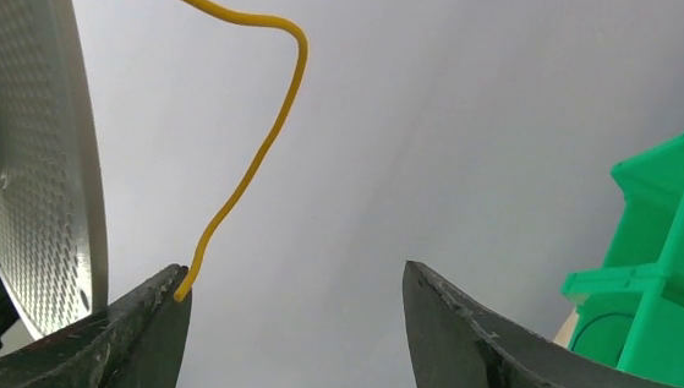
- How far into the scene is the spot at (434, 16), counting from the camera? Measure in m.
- 0.645 m
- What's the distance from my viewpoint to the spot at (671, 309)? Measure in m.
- 0.348 m
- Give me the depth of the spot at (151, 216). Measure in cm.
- 76.0 cm
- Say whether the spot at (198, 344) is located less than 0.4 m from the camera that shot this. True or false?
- false
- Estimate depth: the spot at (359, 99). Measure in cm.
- 67.9 cm
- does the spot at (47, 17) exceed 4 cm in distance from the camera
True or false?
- true
